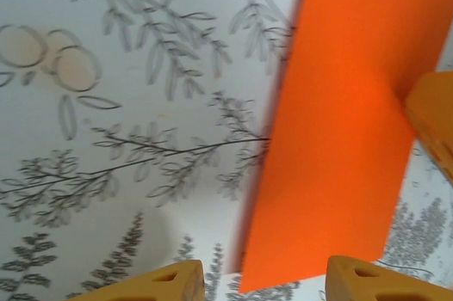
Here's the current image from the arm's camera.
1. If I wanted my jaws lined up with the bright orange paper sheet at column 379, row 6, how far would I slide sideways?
43 millimetres to the right
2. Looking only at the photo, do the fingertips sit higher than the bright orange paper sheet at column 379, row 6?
no
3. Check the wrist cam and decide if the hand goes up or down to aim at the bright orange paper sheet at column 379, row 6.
up
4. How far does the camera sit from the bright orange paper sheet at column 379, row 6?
128 millimetres
